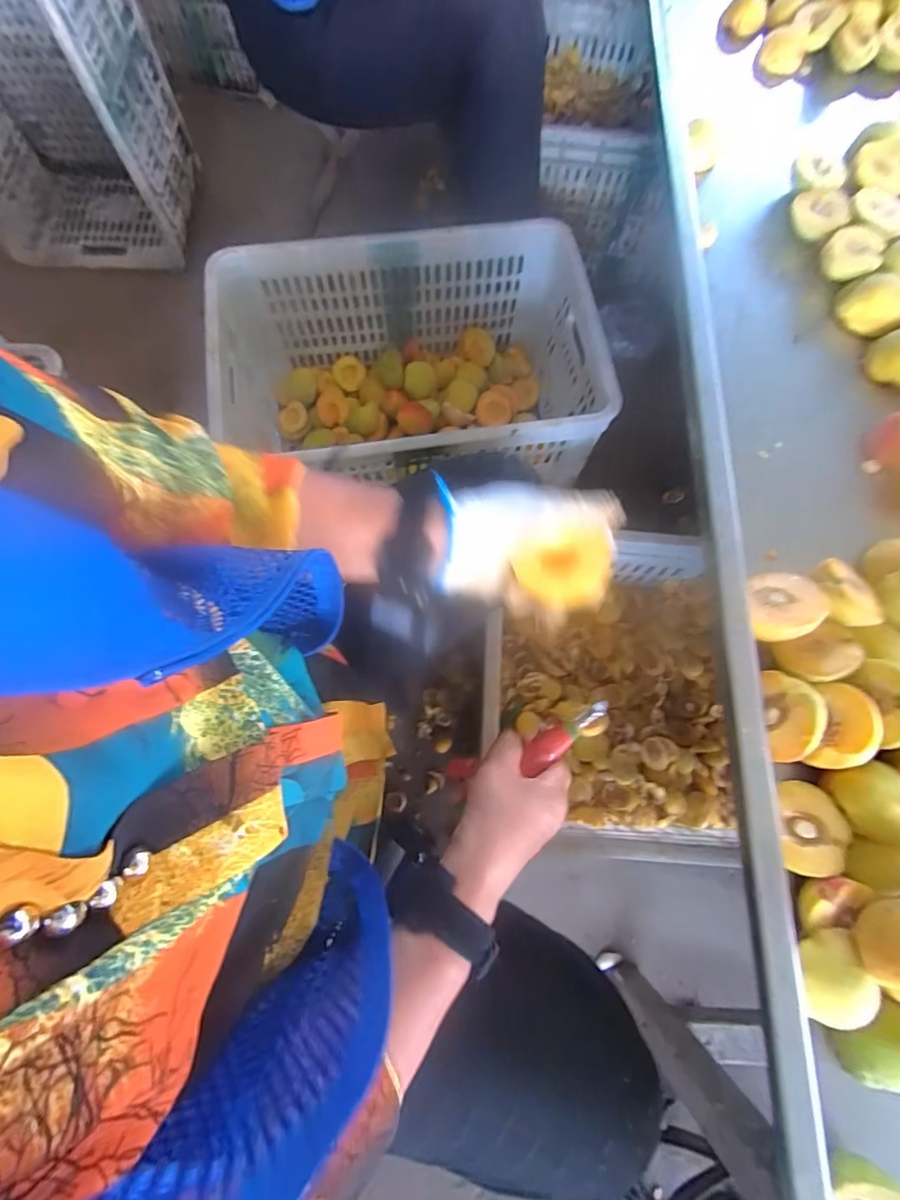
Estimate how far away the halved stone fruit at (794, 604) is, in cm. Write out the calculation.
Edge pixels: (748, 606), (831, 606)
True size ≈ 6.6 cm
Size in pixels = 831 − 748 = 83 px
Focal length ≈ 500 px
Depth = focal length × true size / size in pixels = 500 × 6.6 / 83 = 39.8 cm
